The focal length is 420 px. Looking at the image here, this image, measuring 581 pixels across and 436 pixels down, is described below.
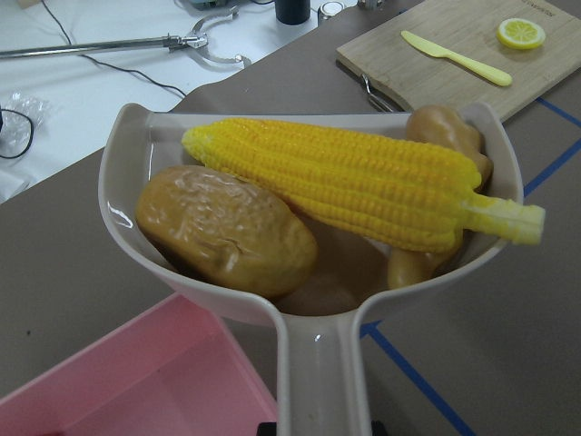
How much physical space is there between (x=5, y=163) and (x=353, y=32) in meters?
0.656

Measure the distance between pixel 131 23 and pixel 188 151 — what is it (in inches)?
35.16

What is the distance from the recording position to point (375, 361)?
409 mm

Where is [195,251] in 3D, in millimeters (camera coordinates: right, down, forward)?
(-39, 12, 172)

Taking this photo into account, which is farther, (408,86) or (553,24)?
(553,24)

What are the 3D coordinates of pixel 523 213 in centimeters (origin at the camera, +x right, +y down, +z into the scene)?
(8.8, -0.3, 16.0)

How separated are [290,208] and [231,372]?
0.265m

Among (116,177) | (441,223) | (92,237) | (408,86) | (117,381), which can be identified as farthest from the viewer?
(408,86)

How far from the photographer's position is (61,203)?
0.519m

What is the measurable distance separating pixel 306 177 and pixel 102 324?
0.349 metres

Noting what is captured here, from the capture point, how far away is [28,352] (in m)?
0.427

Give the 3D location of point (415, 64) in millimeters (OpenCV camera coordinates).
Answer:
(176, -220, 597)

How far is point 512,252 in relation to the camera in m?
0.461

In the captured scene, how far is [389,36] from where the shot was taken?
0.631 metres

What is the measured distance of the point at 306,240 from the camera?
18.3cm

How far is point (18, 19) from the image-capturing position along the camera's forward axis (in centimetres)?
98.8

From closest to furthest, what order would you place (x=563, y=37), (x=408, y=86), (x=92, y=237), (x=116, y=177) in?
(x=116, y=177), (x=92, y=237), (x=408, y=86), (x=563, y=37)

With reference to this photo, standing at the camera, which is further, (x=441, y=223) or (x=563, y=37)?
(x=563, y=37)

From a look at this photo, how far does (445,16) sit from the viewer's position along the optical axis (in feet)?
2.126

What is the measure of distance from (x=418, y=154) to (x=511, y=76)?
507 millimetres

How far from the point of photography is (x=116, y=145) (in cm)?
21.1

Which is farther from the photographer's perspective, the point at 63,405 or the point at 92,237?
the point at 92,237

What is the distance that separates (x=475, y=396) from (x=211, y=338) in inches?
10.04
